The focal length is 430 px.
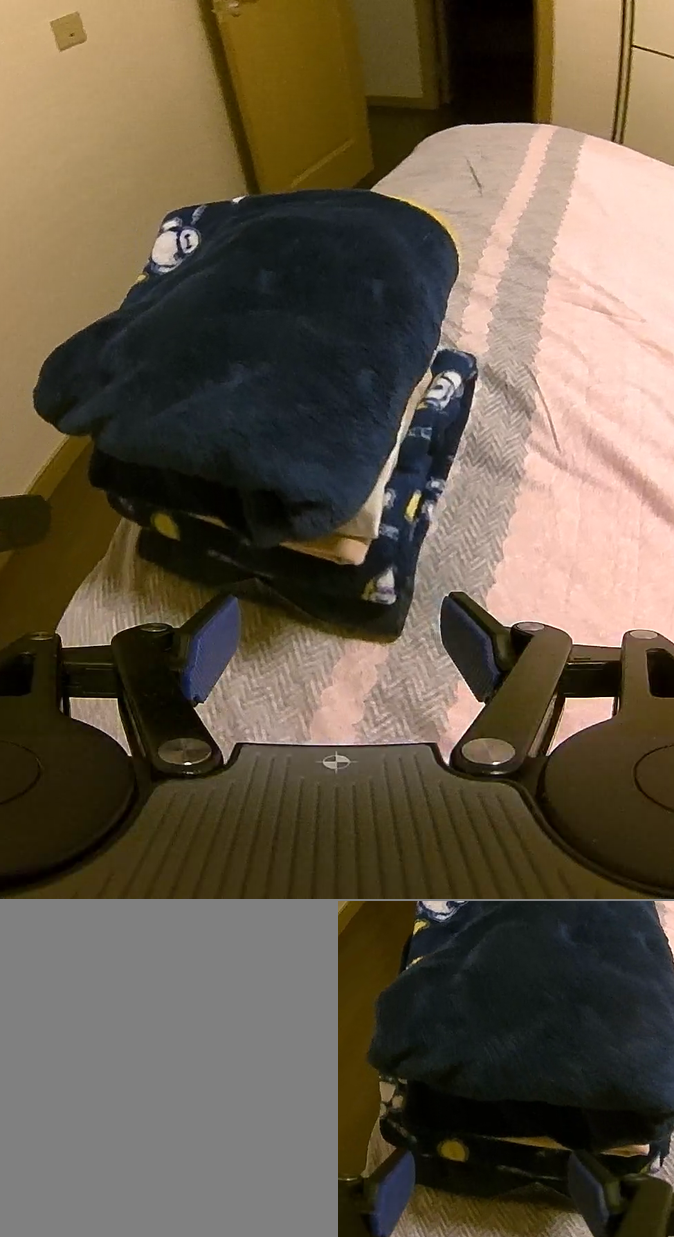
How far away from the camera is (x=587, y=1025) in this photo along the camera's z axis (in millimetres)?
264

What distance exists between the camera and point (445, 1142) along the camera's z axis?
363mm

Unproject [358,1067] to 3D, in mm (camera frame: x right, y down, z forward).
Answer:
(-434, -4, 1220)

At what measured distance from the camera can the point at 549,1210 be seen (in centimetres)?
40.5

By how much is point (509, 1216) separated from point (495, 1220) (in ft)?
0.046

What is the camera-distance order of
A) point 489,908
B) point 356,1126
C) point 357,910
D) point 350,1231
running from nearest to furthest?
1. point 350,1231
2. point 489,908
3. point 356,1126
4. point 357,910

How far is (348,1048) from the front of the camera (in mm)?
1258

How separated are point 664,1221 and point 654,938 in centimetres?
30.7

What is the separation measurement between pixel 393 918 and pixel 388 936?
0.117 meters

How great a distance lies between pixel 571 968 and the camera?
0.950 feet

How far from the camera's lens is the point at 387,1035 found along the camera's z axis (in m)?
0.251

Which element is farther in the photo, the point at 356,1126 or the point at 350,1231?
the point at 356,1126

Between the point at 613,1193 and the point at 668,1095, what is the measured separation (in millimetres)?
170

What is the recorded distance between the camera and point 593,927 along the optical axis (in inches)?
12.68

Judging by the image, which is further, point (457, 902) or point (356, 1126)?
point (356, 1126)

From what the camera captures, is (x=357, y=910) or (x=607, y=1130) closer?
(x=607, y=1130)

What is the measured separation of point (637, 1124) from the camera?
0.263m

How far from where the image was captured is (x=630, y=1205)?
0.294 ft

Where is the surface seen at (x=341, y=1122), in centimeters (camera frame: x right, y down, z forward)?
(-45.4, 15.0, 112.6)

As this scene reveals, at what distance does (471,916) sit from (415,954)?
5.7 centimetres

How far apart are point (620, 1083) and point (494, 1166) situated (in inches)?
6.60

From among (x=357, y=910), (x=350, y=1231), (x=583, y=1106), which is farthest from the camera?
(x=357, y=910)

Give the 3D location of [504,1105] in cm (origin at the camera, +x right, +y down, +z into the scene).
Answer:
(-0.1, 2.5, 29.5)
